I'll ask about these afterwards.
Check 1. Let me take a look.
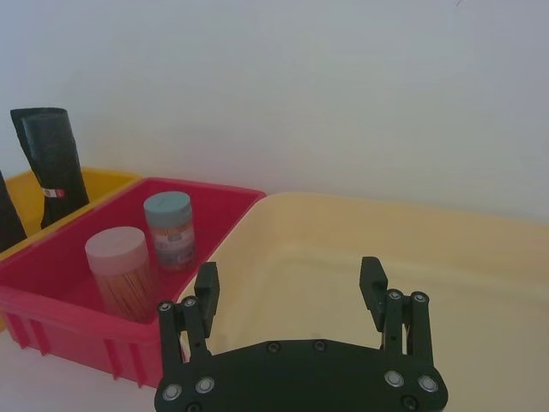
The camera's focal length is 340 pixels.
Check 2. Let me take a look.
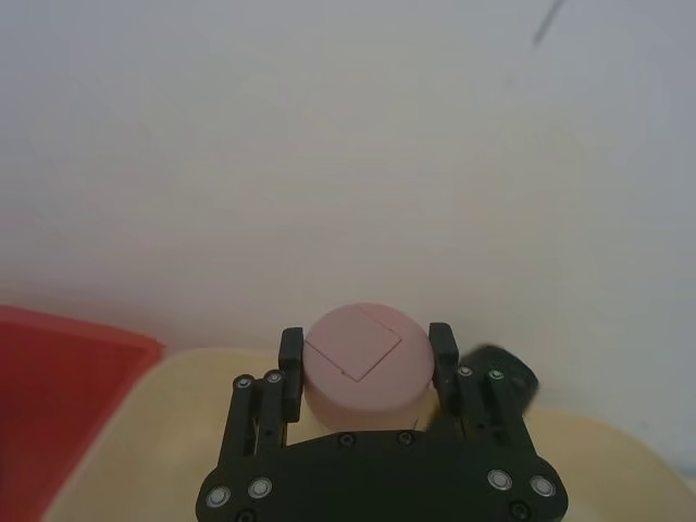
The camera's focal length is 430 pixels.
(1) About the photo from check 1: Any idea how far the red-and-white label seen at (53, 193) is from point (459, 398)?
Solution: about 46.1 cm
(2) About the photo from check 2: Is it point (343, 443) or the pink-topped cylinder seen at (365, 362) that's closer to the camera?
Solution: point (343, 443)
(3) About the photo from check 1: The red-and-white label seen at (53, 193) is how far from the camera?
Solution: about 40.0 cm
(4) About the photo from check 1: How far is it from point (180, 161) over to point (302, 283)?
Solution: about 25.1 cm
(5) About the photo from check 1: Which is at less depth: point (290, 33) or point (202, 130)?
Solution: point (290, 33)
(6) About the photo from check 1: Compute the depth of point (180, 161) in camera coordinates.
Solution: about 48.7 cm
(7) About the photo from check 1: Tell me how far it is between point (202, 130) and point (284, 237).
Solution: about 18.0 cm
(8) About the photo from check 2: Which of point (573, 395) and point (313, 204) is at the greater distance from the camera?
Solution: point (573, 395)
